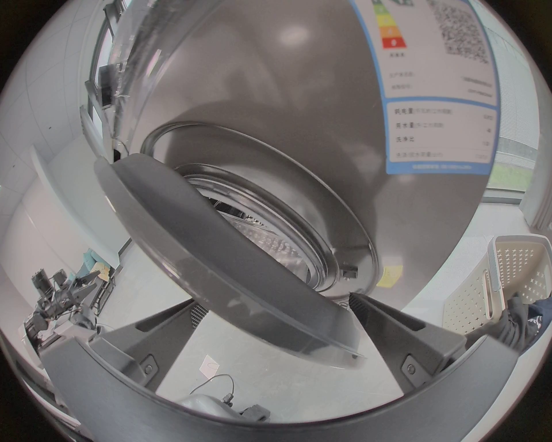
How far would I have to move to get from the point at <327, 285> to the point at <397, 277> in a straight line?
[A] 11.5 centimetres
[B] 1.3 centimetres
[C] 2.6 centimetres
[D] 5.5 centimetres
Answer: [A]
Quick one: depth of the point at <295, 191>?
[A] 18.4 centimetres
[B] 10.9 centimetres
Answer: [B]
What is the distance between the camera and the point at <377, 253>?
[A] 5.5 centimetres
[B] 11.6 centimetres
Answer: [B]
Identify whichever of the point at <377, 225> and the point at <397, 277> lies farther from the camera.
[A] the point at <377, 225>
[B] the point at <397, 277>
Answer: [B]
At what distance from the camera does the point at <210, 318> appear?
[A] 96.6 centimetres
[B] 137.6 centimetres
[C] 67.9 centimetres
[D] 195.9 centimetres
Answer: [C]
